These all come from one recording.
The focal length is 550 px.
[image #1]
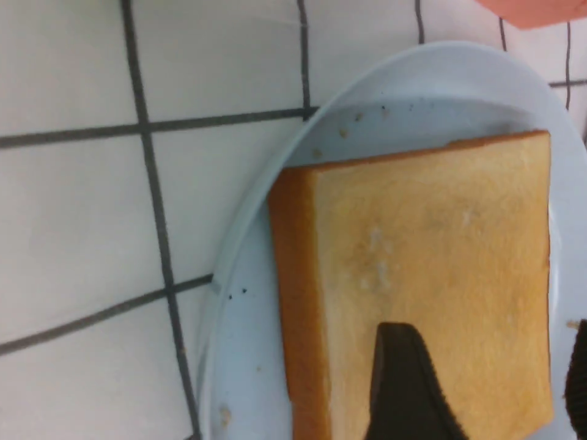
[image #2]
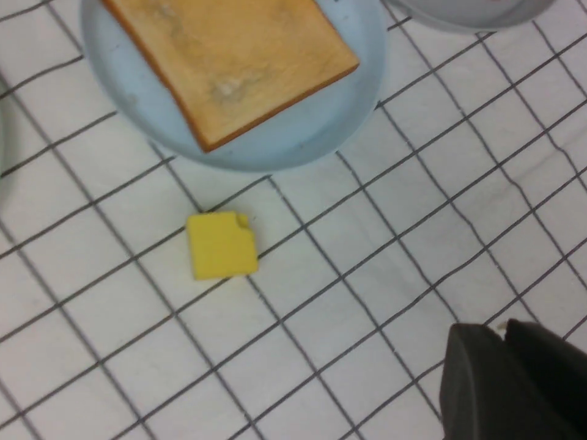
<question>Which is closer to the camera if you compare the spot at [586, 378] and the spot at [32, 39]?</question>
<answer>the spot at [586, 378]</answer>
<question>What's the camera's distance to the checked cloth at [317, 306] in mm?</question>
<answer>335 mm</answer>
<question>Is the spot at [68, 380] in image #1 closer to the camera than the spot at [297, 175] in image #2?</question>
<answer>yep</answer>
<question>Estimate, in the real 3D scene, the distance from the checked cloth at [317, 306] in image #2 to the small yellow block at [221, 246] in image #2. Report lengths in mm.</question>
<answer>77 mm</answer>
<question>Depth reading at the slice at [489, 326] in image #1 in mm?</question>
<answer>197 mm</answer>
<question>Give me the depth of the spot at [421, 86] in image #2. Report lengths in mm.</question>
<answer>381 mm</answer>
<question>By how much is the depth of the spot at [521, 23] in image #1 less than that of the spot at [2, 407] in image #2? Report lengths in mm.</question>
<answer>65 mm</answer>
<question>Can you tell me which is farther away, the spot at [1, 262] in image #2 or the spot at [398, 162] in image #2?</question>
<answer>the spot at [398, 162] in image #2</answer>
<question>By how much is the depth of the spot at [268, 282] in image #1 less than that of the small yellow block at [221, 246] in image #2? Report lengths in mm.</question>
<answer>137 mm</answer>
